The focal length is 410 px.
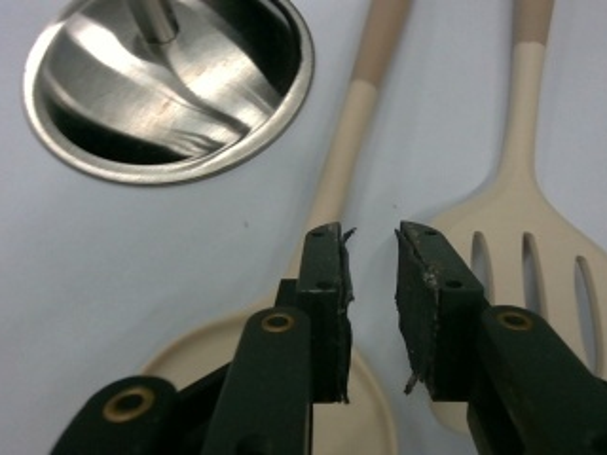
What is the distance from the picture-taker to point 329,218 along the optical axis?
17.7 cm

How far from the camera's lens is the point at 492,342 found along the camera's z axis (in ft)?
0.203

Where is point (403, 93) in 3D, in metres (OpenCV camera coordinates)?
(0.052, -0.069, 0.208)

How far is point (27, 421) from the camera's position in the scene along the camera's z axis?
6.04 inches

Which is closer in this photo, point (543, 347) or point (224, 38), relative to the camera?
point (543, 347)

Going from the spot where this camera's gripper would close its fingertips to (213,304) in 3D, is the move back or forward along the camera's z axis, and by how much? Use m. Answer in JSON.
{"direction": "forward", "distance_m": 0.055}

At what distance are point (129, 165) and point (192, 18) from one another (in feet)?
0.300

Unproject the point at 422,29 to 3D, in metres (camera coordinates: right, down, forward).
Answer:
(0.067, -0.112, 0.227)

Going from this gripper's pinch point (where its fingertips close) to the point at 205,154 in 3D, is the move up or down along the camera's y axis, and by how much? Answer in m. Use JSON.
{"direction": "up", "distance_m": 0.041}

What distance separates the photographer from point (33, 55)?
22.8cm

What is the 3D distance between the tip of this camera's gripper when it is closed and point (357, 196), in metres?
0.076

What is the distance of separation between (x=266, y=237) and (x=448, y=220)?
0.080 meters

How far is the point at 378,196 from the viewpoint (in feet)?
0.605

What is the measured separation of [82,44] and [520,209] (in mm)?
236

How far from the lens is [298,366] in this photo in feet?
0.199

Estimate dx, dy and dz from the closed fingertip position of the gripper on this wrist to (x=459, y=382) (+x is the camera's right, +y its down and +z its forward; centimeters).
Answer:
(1.0, 2.1, -4.0)

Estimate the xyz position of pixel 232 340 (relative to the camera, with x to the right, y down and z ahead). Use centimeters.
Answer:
(-2.7, 4.3, 16.0)

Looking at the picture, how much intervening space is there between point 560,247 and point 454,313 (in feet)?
0.413

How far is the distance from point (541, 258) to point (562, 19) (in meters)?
0.157

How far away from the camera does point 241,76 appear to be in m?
0.211

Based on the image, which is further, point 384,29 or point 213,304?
point 384,29

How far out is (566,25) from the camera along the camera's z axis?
0.736 feet

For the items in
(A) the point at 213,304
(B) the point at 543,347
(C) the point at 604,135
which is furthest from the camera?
(C) the point at 604,135

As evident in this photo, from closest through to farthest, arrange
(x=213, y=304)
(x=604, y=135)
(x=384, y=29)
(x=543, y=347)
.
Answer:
(x=543, y=347)
(x=213, y=304)
(x=604, y=135)
(x=384, y=29)

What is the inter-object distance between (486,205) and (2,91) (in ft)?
0.803

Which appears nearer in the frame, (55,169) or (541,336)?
(541,336)

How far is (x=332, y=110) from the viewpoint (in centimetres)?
20.6
